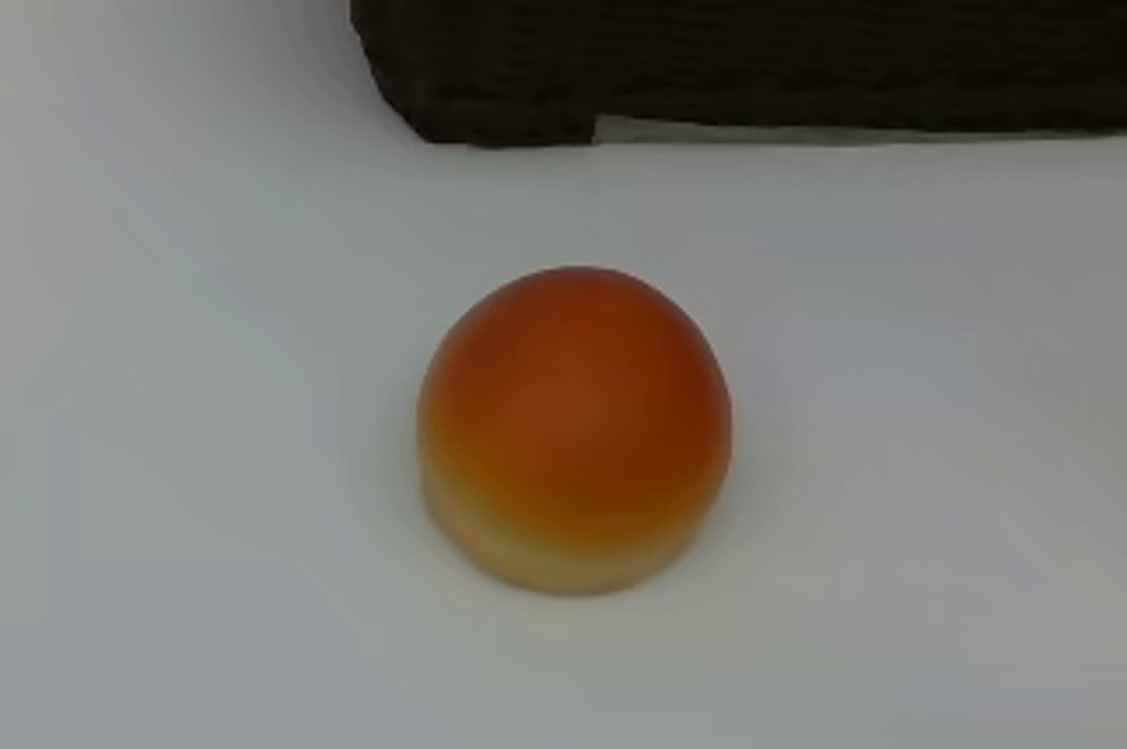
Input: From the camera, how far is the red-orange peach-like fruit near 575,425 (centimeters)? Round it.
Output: 42
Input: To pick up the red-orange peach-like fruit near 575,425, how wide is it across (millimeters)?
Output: 64
